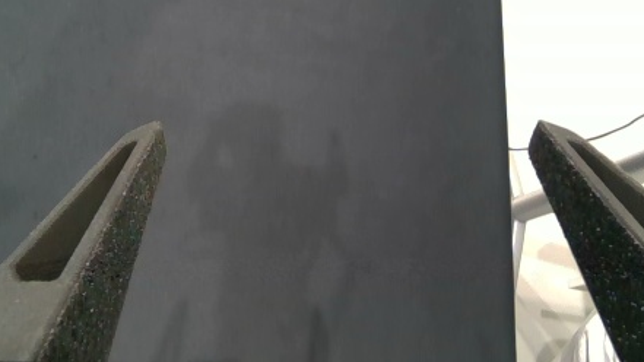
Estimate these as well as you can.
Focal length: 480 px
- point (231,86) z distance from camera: 418 mm
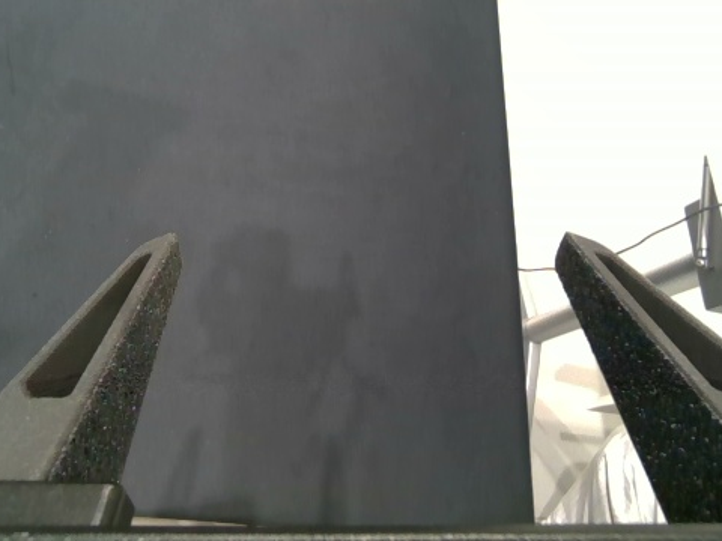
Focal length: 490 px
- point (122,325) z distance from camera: 89 mm
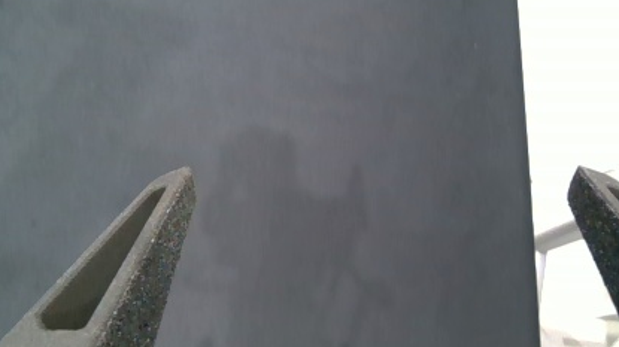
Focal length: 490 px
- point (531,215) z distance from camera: 441 mm
